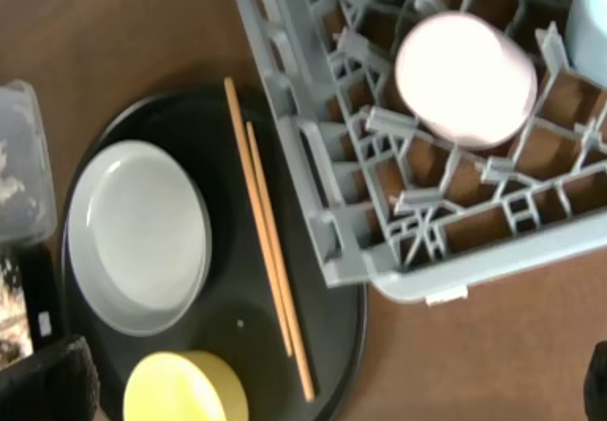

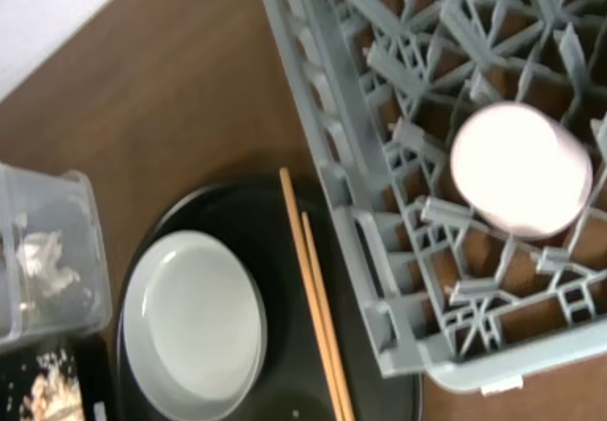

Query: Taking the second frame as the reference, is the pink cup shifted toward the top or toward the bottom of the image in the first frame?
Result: toward the top
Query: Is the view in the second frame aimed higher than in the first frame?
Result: yes
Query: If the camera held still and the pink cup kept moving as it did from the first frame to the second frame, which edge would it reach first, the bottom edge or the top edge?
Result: the bottom edge
